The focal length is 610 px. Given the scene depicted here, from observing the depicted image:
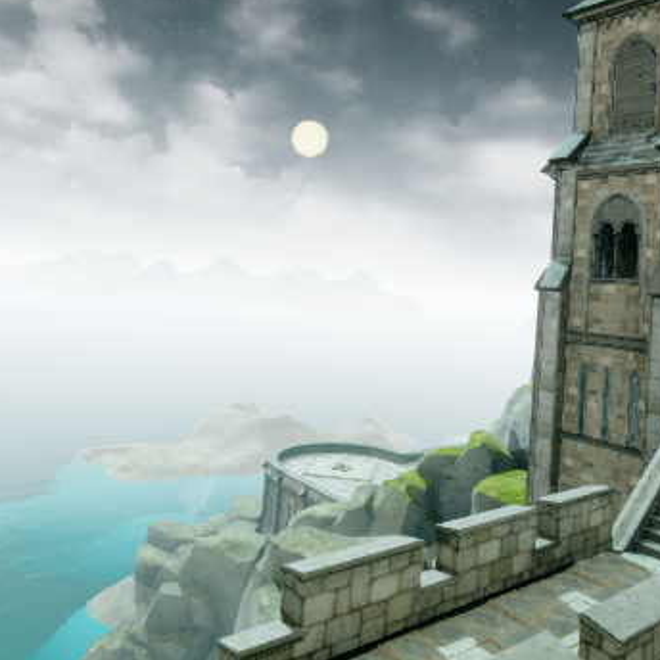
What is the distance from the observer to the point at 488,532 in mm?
11797

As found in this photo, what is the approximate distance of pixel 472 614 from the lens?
11.4 m

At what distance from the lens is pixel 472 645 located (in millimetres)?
10425

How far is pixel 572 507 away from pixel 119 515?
7196 cm

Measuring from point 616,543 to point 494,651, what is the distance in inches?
234

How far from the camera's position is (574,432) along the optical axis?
21832mm

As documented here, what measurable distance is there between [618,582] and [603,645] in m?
5.04

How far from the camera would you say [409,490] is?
31377 mm

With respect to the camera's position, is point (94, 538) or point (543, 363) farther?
point (94, 538)

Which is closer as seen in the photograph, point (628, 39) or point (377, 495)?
point (628, 39)

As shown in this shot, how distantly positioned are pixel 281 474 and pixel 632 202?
125ft

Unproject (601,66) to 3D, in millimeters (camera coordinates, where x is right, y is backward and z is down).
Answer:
(10416, -21424, -10092)

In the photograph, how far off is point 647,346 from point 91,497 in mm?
73223

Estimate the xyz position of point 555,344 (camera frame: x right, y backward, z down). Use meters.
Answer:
(8.28, -21.86, 0.46)

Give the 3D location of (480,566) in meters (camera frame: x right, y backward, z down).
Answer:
(2.85, -11.77, 4.29)

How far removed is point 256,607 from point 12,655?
44.4 metres

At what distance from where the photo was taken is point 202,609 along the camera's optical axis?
4461cm

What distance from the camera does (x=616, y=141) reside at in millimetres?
20798

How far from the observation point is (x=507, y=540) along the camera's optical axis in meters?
12.2

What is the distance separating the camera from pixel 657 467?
15.7m

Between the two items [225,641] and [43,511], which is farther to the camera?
[43,511]

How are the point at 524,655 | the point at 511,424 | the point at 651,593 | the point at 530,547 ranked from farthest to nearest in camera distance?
1. the point at 511,424
2. the point at 530,547
3. the point at 651,593
4. the point at 524,655

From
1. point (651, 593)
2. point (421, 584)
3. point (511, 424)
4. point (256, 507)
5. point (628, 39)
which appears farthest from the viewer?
point (256, 507)
